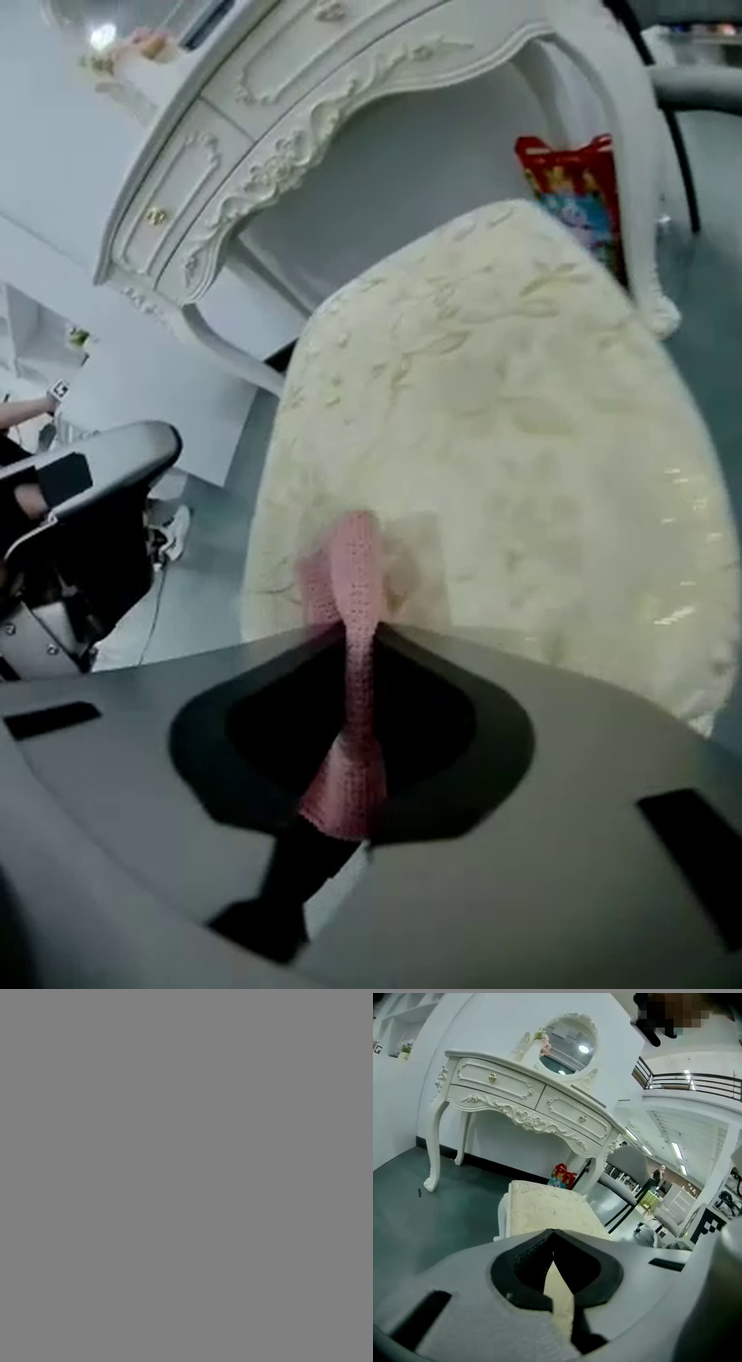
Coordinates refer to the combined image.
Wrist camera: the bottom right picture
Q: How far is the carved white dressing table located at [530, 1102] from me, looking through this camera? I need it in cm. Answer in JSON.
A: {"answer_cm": 38.8}
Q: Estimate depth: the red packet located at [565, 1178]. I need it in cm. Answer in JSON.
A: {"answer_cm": 86.6}
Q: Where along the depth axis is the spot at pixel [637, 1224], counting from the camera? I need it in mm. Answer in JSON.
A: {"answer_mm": 1555}
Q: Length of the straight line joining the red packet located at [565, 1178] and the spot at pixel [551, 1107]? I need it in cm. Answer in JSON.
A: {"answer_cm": 54.9}
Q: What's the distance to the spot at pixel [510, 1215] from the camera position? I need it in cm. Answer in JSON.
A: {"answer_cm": 19.2}
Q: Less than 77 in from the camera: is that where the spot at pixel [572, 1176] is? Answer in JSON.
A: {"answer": true}
